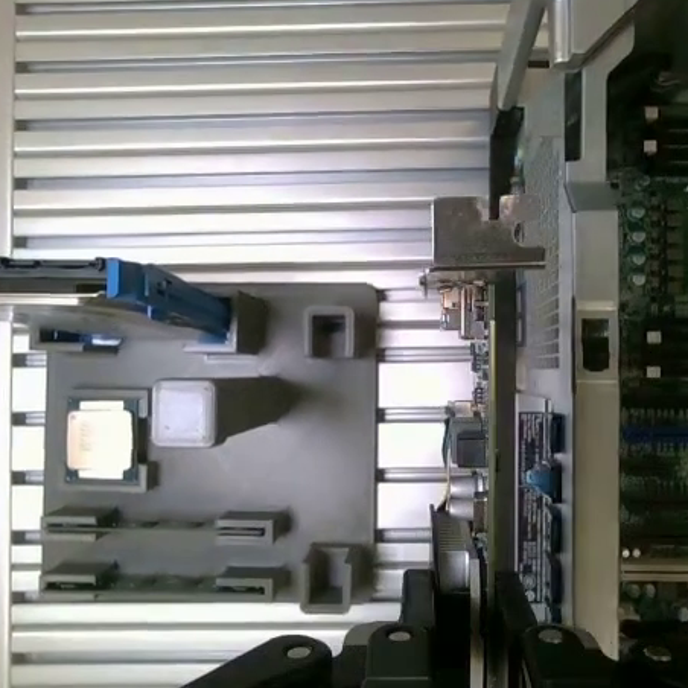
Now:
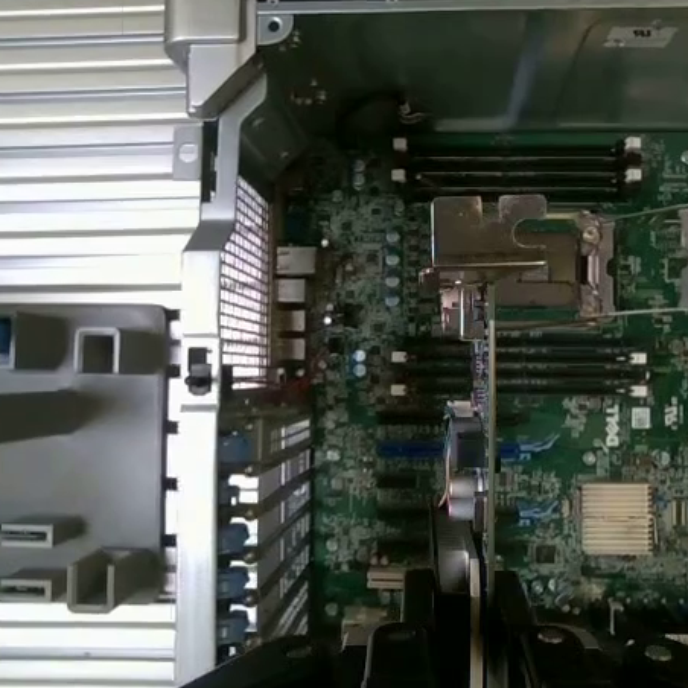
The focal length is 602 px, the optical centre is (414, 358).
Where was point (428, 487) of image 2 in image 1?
[674, 475]
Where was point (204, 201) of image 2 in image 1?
[570, 161]
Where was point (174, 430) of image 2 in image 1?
[383, 417]
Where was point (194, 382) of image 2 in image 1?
[590, 357]
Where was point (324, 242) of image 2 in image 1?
hidden
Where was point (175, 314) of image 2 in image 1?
[384, 294]
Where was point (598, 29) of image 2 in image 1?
out of view
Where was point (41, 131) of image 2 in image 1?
[234, 98]
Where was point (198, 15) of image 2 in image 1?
out of view
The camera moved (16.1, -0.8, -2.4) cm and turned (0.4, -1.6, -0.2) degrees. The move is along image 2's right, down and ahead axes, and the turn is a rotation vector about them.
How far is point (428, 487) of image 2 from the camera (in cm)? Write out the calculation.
Match in image 1: (674, 475)
Lens distortion: small
With the camera's turn undone = (674, 475) rotated by (-0.4, 1.6, 0.2) degrees = (694, 482)
Disparity in x = 694 − 428 = 266 px
Pixels from centre = 694 − 414 = 280 px
Depth = (focal length × move right − pixels from centre × move ahead) ÷ disparity = (602 × 16.1 − 280 × (-2.4)) ÷ 266 = (9692.2 − (-672)) ÷ 266 = 10364.2 ÷ 266 = 39.0 cm
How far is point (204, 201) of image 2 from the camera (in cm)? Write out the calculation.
Match in image 1: (570, 161)
Lens distortion: small
With the camera's turn undone = (570, 161) rotated by (-0.4, 1.6, 0.2) degrees = (588, 165)
Disparity in x = 588 − 204 = 384 px
Pixels from centre = 588 − 414 = 174 px
Depth = (focal length × move right − pixels from centre × move ahead) ÷ disparity = (602 × 16.1 − 174 × (-2.4)) ÷ 384 = (9692.2 − (-417.6)) ÷ 384 = 10109.8 ÷ 384 = 26.3 cm
